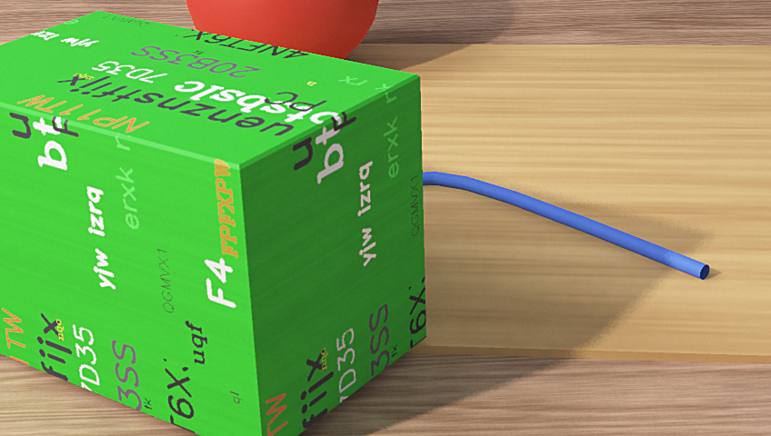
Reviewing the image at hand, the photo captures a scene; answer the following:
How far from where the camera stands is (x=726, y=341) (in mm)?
381

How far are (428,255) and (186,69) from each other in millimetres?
109

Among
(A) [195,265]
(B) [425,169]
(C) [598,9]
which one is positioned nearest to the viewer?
(A) [195,265]

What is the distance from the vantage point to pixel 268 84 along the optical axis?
1.150 feet

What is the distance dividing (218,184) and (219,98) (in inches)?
1.59

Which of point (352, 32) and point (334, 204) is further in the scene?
point (352, 32)

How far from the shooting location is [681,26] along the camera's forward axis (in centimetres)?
64.6

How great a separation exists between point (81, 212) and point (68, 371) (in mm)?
52

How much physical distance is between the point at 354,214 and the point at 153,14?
1.235 ft

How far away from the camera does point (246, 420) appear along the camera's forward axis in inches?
13.14

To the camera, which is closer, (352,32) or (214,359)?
(214,359)

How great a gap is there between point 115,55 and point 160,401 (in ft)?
0.310

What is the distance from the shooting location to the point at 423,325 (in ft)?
1.261

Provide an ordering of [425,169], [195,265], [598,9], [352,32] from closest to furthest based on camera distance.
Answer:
[195,265], [425,169], [352,32], [598,9]

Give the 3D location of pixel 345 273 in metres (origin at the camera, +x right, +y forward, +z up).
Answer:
(-0.010, 0.347, -0.014)

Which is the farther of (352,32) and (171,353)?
(352,32)

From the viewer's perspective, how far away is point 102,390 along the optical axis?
364mm

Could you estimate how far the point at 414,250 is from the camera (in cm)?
37.1

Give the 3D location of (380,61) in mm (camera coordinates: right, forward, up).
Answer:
(-2, 607, 68)

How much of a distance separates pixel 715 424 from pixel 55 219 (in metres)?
0.173

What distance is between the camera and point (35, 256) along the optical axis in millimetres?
360

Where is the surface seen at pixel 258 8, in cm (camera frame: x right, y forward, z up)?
(-5.0, 54.7, 8.2)

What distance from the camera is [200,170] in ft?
1.019
